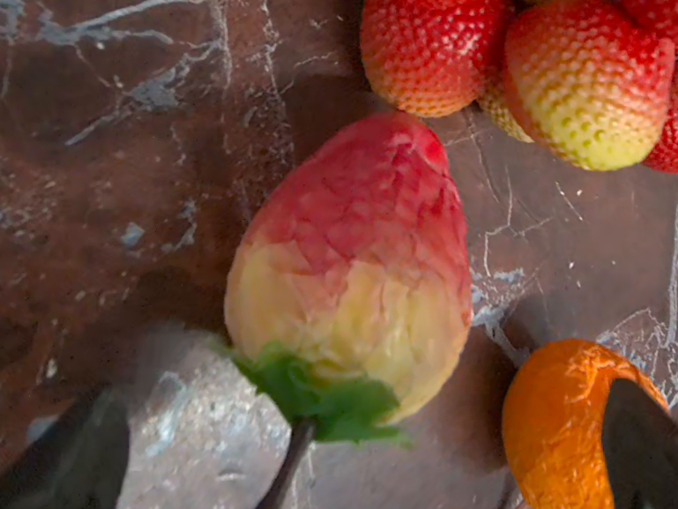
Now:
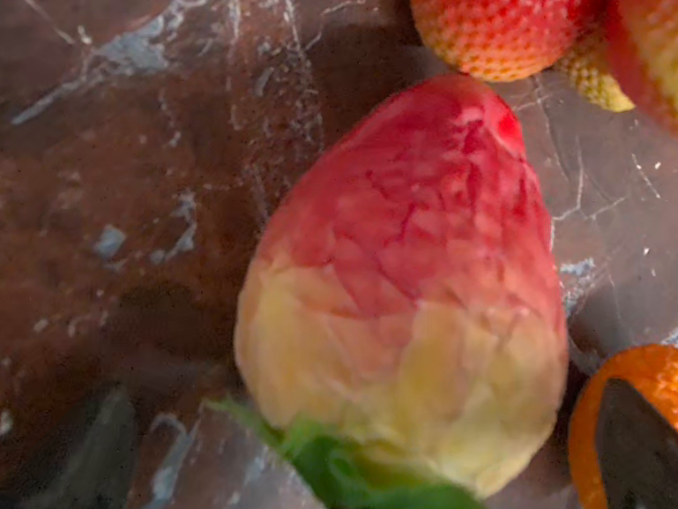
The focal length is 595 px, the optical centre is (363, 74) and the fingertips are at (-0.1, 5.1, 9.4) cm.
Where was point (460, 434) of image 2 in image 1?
[381, 356]
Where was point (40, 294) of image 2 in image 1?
[81, 272]
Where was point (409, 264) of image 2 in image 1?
[347, 236]
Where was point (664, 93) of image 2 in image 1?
[534, 120]
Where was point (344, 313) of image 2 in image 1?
[301, 272]
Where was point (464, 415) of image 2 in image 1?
[384, 343]
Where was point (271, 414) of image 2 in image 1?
[249, 349]
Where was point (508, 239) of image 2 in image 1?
[422, 225]
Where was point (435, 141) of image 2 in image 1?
[372, 156]
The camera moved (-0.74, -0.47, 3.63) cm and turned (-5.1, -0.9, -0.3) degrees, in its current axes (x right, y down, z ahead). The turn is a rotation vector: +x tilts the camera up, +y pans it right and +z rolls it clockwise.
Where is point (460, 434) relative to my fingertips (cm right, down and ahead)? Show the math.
Same point in image 1: (381, 356)
Lens distortion: small
With the camera's turn undone = (381, 356) rotated by (5.1, 0.9, 0.3) degrees = (388, 294)
Parallax in y = 294 - 434 = -140 px
Pixels from centre = 294 - 74 = 220 px
Depth = (focal length × move down - pixels from centre × move ahead) / parallax = (595 × (-0.47) - 220 × 3.63) / (-140) = (-279.65 - 798.6) / (-140) = -1078.25 / (-140) = 7.7 cm
Right of the camera ≈ 1.3 cm
Down from the camera ≈ 4.4 cm
Offset = (right, down, depth) - fingertips = (1.3, 4.4, 7.7) - (-0.1, 5.1, 9.4) = (1.4, -0.7, -1.7) cm
Between the fingers? maybe
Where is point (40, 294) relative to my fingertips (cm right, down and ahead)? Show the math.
Same point in image 1: (81, 272)
Lens distortion: small
With the camera's turn undone = (81, 272) rotated by (5.1, 0.9, 0.3) degrees = (98, 212)
Parallax in y = 212 - 294 = -82 px
Pixels from centre = 212 - 74 = 138 px
Depth = (focal length × move down - pixels from centre × move ahead) / parallax = (595 × (-0.47) - 138 × 3.63) / (-82) = (-279.65 - 500.94) / (-82) = -780.59 / (-82) = 9.5 cm
Right of the camera ≈ -5.2 cm
Down from the camera ≈ 3.3 cm
Offset = (right, down, depth) - fingertips = (-5.2, 3.3, 9.5) - (-0.1, 5.1, 9.4) = (-5.1, -1.8, 0.1) cm
Between the fingers? no
